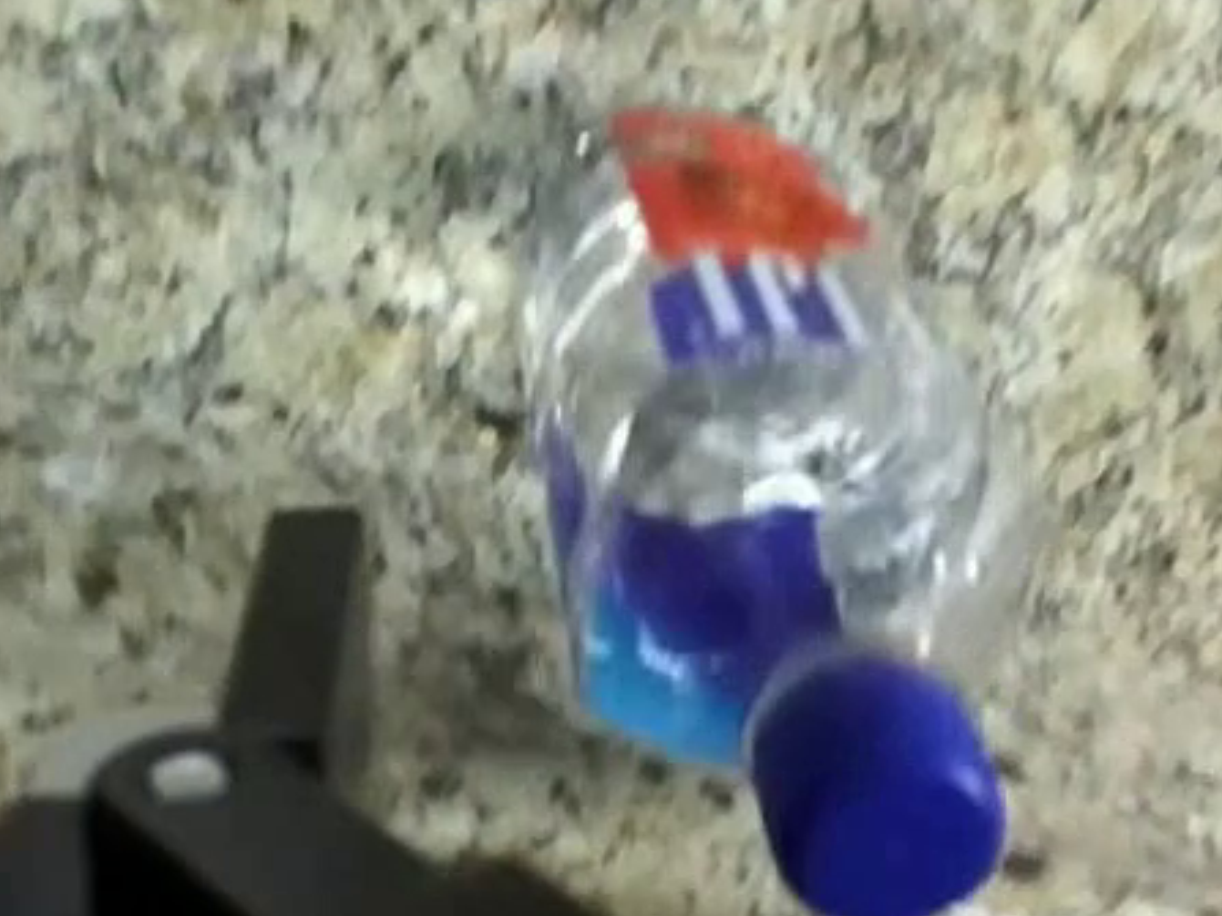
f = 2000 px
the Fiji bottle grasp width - 68 mm
